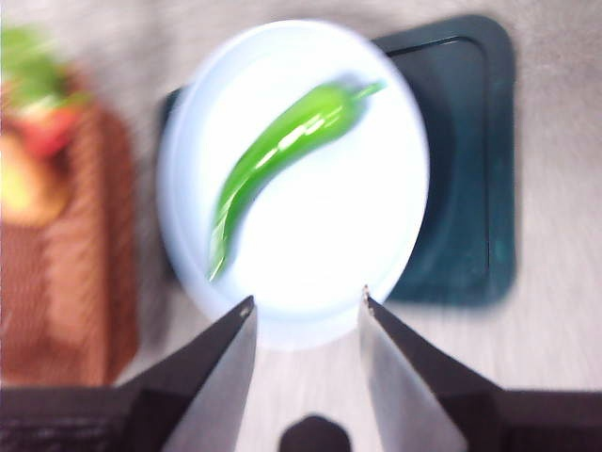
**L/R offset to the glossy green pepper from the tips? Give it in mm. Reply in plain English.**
Roughly 12 millimeters to the right for the glossy green pepper.

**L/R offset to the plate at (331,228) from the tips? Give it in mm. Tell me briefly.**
Roughly 14 millimeters to the right for the plate.

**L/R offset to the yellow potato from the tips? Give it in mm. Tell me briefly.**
Roughly 248 millimeters to the left for the yellow potato.

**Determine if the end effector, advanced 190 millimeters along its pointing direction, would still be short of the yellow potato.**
Yep.

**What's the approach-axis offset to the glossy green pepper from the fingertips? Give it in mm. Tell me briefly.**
About 143 millimeters, forward only.

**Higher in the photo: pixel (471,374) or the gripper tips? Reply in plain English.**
The gripper tips are higher in the photo.

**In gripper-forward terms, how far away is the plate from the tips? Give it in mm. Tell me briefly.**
The plate: 152 millimeters.

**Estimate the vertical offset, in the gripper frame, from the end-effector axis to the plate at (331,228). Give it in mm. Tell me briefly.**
It's 30 millimeters down in the gripper's frame.

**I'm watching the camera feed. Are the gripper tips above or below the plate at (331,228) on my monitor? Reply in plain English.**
The gripper tips appear below the plate at (331,228) in the 2D image.

